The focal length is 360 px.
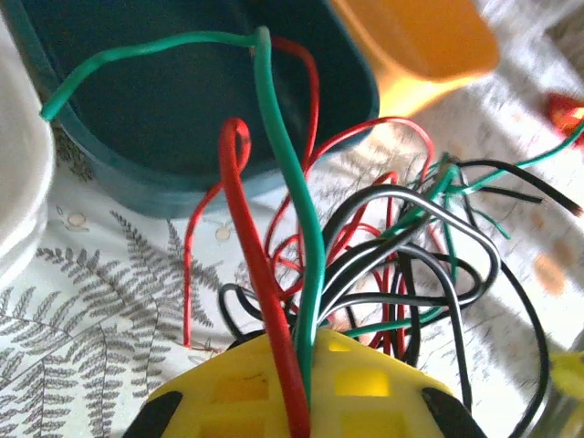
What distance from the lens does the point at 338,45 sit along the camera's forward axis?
0.215m

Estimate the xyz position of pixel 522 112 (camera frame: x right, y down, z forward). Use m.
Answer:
(0.265, -0.125, 0.410)

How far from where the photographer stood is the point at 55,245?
16.6 centimetres

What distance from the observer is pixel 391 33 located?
0.351 metres

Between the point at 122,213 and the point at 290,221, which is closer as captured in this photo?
the point at 122,213

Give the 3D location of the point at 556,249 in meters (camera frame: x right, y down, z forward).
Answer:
(0.247, 0.028, 0.333)

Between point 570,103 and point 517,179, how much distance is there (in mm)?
147

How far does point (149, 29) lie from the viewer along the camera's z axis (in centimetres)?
23.2

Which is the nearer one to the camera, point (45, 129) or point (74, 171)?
point (45, 129)

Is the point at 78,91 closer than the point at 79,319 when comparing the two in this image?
No

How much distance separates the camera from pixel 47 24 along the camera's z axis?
0.670ft

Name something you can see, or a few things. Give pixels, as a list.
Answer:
- green cable (303, 203)
- red cable (247, 236)

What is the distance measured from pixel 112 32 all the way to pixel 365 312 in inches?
9.29

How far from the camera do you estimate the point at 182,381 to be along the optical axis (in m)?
0.068

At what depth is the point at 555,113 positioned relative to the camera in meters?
0.417

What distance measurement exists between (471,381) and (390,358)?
211 millimetres

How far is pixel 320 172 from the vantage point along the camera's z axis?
0.250 m

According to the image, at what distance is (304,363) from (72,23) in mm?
245
